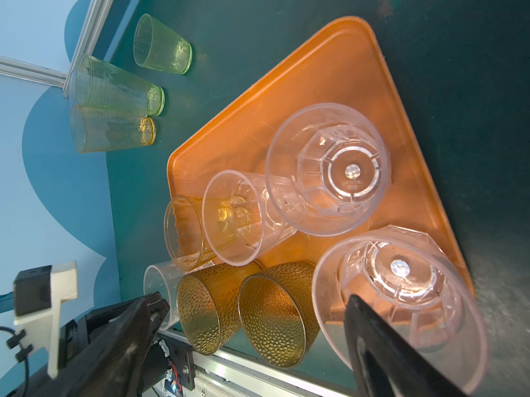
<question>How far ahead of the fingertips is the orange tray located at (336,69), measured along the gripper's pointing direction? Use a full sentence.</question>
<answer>The remaining forward travel before the fingers are even with the orange tray located at (336,69) is 7.6in.</answer>
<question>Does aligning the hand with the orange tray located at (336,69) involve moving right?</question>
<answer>yep</answer>
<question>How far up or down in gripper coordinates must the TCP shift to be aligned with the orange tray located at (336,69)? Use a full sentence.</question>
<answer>The gripper's vertical error to the orange tray located at (336,69), expressed in its own frame, is 3.2in up.</answer>
